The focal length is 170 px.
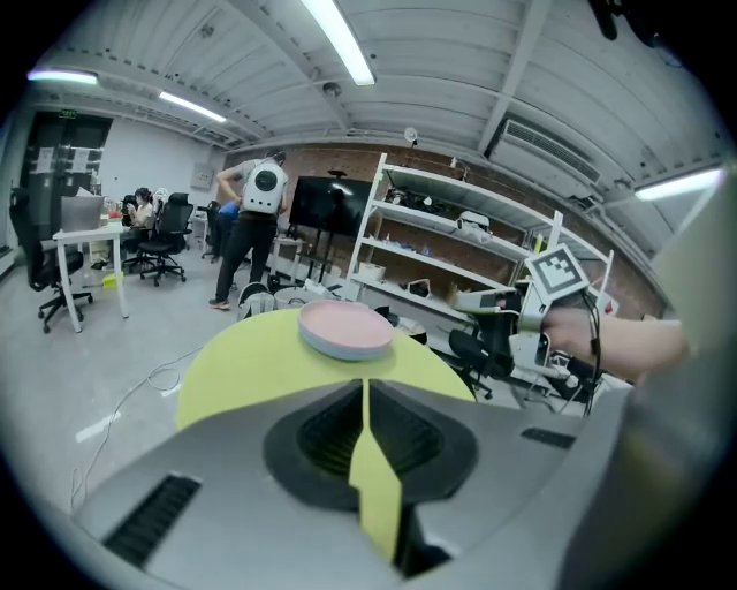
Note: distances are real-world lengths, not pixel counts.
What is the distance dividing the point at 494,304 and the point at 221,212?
2.470m

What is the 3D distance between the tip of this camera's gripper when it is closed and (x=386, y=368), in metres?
0.303

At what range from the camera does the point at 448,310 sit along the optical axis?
66.22 inches

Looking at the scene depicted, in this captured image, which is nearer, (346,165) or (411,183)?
(411,183)

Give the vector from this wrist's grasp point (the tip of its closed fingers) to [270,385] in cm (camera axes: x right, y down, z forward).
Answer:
(-16.2, 9.3, 12.8)

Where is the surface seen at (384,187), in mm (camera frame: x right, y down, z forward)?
(245, -1496, 2207)

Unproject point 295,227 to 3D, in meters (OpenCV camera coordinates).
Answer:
(-1.183, -1.106, 2.675)

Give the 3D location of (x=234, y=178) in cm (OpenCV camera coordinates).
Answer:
(-128.5, -113.0, 126.1)

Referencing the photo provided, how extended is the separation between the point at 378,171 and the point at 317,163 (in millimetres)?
1565

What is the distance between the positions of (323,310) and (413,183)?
2.034m

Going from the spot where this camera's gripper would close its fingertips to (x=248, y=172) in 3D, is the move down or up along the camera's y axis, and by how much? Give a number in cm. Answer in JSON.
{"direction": "up", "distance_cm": 119.2}

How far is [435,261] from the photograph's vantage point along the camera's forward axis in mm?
1667

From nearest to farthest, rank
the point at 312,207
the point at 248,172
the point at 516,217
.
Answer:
the point at 248,172 < the point at 516,217 < the point at 312,207

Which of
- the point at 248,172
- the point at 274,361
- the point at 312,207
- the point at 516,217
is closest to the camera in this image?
the point at 274,361

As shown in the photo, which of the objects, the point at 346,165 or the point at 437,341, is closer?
the point at 437,341

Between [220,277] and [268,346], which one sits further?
[220,277]

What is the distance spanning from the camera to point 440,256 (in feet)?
7.252

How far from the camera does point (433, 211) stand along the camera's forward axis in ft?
5.323

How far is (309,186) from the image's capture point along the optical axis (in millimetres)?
2129

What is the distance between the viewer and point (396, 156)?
2.132m

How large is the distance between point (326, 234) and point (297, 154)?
1.771m

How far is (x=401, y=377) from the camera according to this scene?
0.368m

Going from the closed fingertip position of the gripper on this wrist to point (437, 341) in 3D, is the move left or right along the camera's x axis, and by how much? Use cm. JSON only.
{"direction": "right", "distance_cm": 82.1}

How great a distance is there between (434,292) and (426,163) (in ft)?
6.018

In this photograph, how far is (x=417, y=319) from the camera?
2414 millimetres

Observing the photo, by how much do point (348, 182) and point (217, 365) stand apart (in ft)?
7.570

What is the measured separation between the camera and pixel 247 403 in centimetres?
19.2
